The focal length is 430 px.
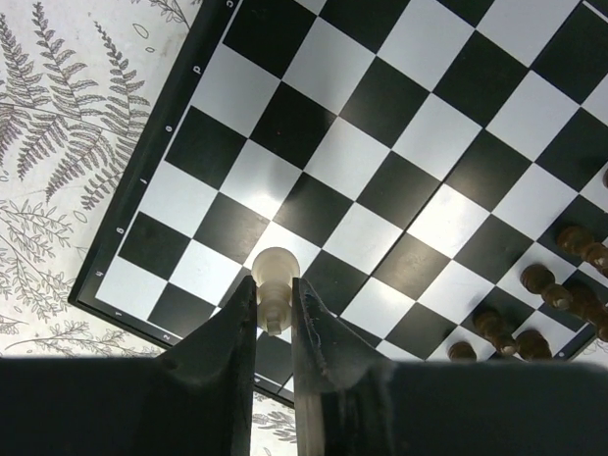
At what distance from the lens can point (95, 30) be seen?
20.2 centimetres

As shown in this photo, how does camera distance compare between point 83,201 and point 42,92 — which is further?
point 83,201

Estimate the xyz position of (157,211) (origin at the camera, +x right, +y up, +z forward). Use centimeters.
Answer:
(-7.8, 0.9, 22.1)

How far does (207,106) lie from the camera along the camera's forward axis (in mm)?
202

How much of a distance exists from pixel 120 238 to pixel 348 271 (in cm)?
12.7

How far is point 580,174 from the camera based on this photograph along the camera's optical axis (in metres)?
0.221

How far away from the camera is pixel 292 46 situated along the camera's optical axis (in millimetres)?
193

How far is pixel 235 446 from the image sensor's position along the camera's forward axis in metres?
0.068

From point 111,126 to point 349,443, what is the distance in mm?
217

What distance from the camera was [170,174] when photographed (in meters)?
0.214

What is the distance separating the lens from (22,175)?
0.228m

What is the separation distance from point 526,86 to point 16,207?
0.912ft

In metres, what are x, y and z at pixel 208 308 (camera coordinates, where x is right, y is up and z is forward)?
(-0.056, -0.047, 0.245)

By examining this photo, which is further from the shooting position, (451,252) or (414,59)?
(451,252)

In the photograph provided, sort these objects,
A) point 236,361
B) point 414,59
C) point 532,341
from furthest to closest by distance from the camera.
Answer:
point 532,341 → point 414,59 → point 236,361

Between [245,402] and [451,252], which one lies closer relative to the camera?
[245,402]

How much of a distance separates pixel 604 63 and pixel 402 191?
0.347 feet

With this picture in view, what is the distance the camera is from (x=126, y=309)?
245 millimetres

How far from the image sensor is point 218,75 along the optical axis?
7.73 inches

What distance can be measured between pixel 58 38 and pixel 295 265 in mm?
164

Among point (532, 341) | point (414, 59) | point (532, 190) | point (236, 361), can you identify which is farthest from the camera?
point (532, 341)

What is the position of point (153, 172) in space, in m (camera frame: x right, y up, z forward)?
(-0.077, 0.029, 0.213)

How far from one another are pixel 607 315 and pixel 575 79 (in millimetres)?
120
